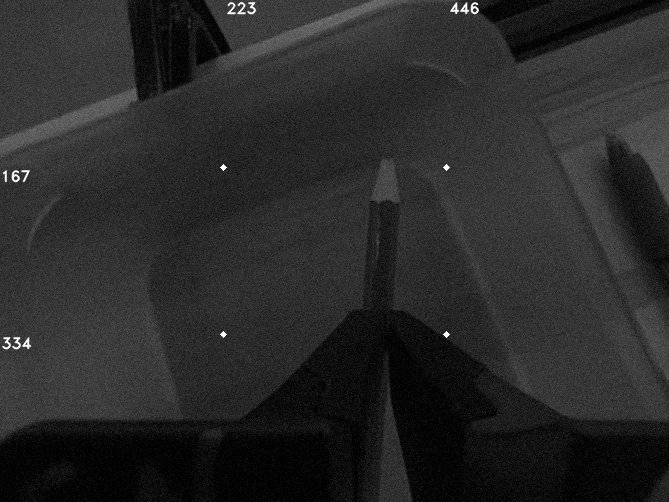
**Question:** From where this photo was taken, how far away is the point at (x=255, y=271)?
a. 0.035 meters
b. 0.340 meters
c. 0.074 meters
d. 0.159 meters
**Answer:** d

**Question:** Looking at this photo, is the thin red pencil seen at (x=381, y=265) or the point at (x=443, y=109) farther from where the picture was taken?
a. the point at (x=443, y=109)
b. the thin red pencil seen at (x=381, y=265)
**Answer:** a

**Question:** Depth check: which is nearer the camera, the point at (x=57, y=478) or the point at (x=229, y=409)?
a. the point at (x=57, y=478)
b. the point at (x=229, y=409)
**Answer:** a

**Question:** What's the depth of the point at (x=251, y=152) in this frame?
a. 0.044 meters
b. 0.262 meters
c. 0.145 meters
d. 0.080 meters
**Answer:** c

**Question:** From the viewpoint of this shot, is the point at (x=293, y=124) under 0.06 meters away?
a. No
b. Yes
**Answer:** a

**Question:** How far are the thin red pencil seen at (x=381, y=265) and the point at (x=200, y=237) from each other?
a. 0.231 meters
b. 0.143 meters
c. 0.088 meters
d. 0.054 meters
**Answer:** c

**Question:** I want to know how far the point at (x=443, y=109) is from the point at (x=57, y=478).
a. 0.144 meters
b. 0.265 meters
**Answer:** a

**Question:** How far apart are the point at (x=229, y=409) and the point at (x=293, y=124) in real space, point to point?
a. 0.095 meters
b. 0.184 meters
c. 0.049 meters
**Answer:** a

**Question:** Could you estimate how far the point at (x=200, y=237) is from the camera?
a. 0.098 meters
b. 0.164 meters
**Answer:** b

